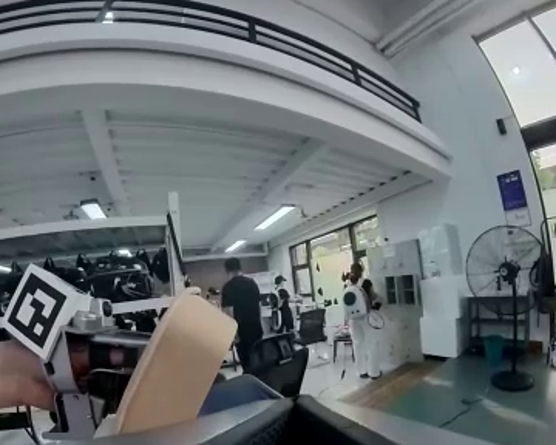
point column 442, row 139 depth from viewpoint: 120 inches.
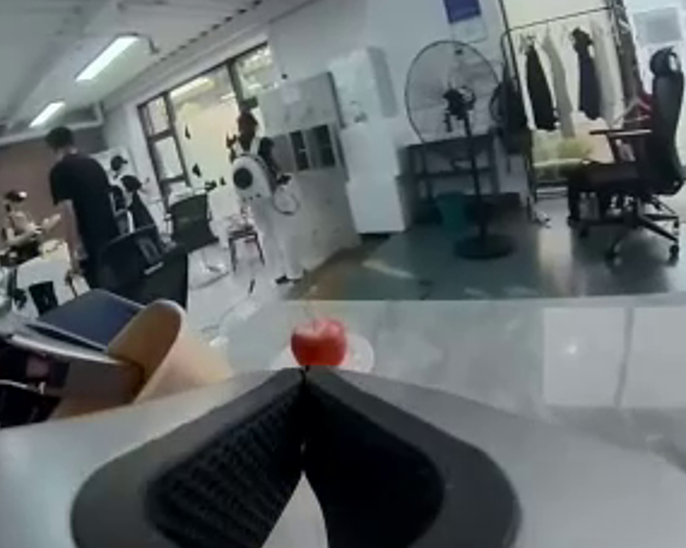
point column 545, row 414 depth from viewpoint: 15 inches.
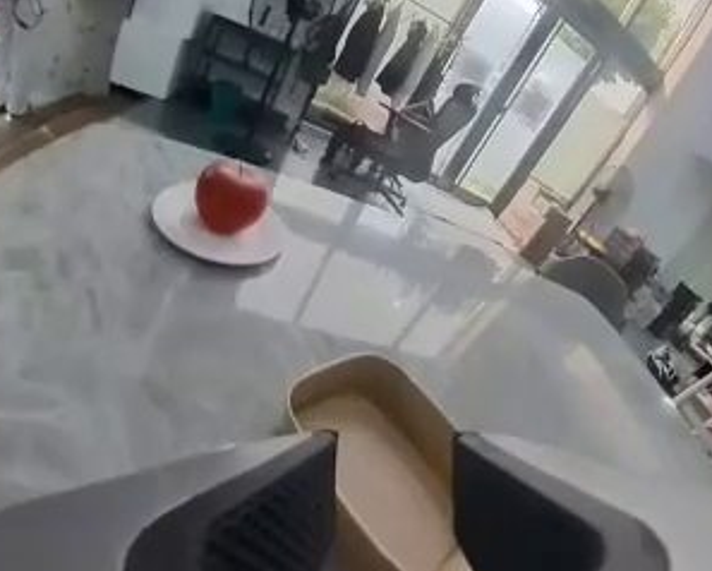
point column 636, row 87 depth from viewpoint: 133 inches.
